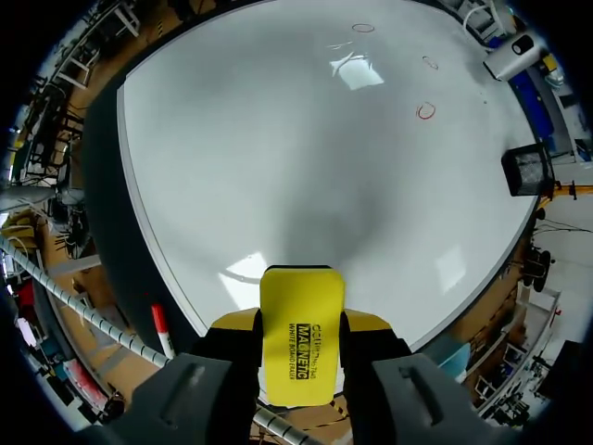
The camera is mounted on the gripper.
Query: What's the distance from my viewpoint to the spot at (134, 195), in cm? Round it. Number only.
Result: 16
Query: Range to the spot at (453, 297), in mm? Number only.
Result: 187
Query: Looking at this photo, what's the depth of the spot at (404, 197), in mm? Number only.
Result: 176
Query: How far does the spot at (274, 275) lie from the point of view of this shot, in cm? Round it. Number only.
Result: 10
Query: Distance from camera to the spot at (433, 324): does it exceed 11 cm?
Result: Yes.
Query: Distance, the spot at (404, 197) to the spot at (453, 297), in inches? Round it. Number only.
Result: 6
